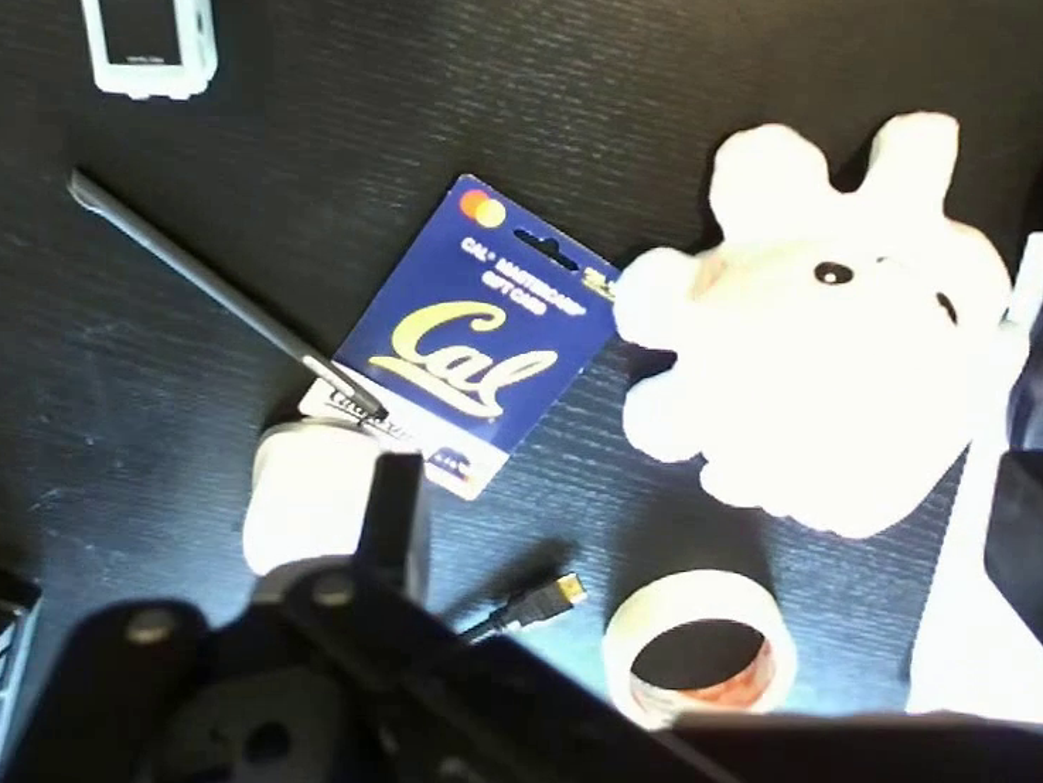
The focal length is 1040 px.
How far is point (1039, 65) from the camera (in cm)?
39.9
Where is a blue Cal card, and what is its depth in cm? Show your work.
Location: (486, 326)
Opposite edges: (387, 278), (556, 398)
Size in pixels = sqrt((556 - 387)^2 + (398 - 278)^2) = 207 px
Actual size: about 9.1 cm
Depth = focal length * actual size / size in pixels = 1040 * 9.1 / 207 = 45.7 cm
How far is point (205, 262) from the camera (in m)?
0.42
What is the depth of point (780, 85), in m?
0.40
